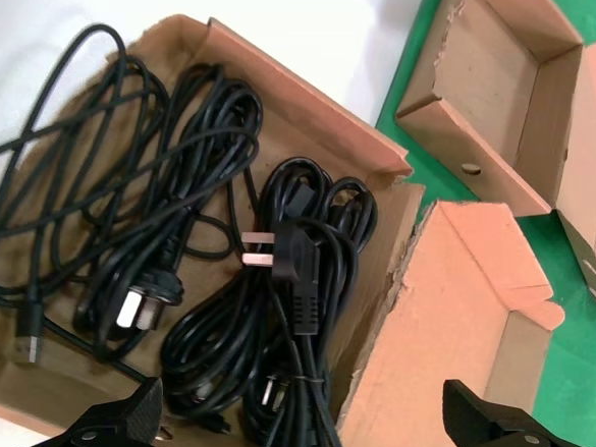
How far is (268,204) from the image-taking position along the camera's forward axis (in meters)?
0.29

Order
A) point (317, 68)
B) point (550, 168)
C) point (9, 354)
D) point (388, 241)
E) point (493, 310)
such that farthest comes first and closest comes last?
point (550, 168), point (493, 310), point (317, 68), point (388, 241), point (9, 354)

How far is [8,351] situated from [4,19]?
198 millimetres

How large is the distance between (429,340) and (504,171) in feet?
0.56

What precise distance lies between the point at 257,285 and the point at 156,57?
16.8 centimetres

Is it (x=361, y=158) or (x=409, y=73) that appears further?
(x=409, y=73)

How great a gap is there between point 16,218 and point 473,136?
0.34m

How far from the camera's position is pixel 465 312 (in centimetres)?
36.2

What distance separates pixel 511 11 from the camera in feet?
1.59

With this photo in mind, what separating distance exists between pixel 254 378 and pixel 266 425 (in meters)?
0.03

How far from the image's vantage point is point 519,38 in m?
0.51

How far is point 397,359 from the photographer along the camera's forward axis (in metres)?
0.30

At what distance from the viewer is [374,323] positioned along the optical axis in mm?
289

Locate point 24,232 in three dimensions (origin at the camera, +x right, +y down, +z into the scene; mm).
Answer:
(-139, 5, 199)

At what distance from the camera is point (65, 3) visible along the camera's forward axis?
0.26 meters

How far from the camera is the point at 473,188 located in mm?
412

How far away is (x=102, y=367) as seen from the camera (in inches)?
9.20

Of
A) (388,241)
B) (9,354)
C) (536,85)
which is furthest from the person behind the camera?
(536,85)

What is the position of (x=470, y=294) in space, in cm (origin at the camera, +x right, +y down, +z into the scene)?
(15.8, 6.6, 36.8)

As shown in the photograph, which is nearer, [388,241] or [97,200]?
[97,200]

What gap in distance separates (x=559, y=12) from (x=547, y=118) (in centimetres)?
12.9

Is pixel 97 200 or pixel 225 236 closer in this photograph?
pixel 97 200

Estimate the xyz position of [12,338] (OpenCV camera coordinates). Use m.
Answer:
(-0.149, 0.060, 0.203)
